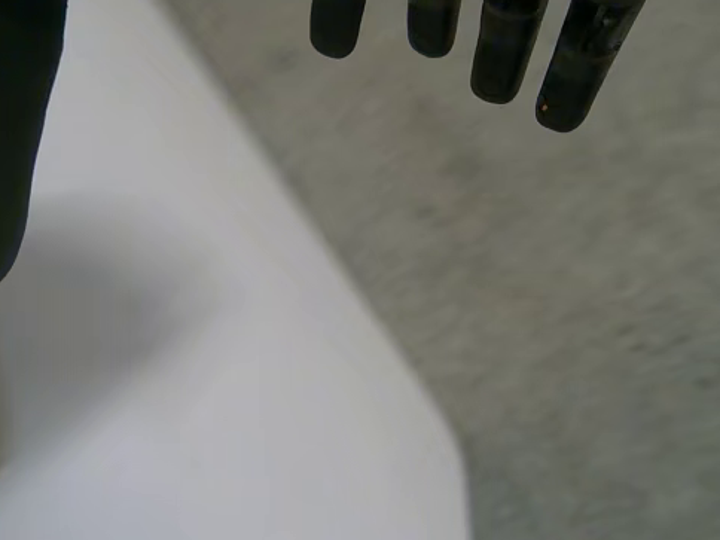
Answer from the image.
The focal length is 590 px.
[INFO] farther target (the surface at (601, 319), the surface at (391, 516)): surface at (601, 319)
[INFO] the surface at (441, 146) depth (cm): 57
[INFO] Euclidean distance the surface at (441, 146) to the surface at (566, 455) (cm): 36
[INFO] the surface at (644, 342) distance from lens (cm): 61
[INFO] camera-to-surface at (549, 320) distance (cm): 61
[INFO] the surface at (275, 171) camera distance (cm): 59
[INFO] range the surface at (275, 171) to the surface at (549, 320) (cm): 32
